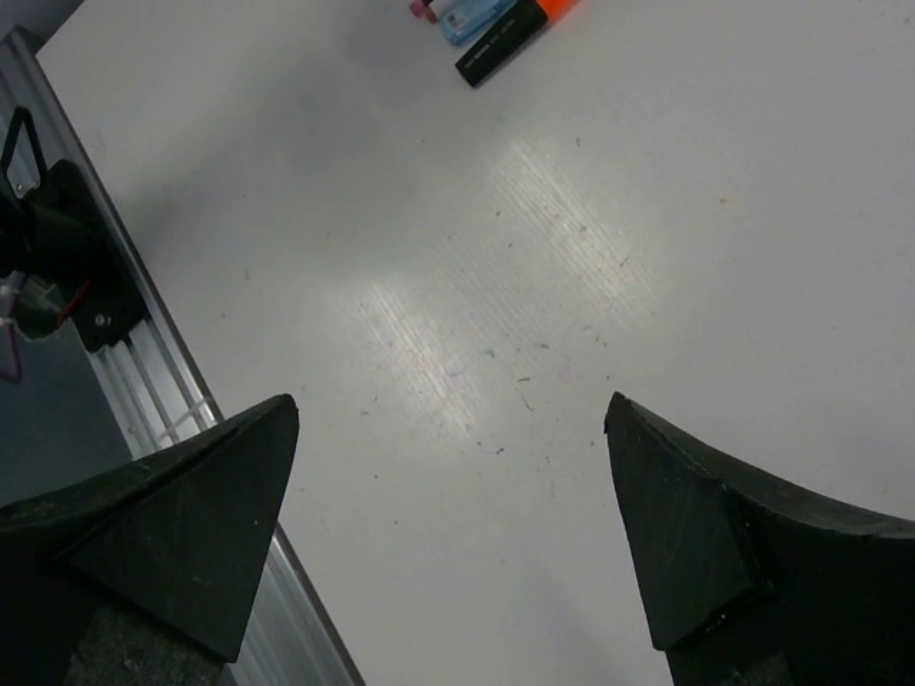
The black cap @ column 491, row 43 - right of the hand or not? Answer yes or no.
yes
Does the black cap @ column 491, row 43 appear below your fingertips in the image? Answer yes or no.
no
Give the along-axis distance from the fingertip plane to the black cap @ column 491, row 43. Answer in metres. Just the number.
0.356
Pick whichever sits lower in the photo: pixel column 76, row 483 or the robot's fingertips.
pixel column 76, row 483
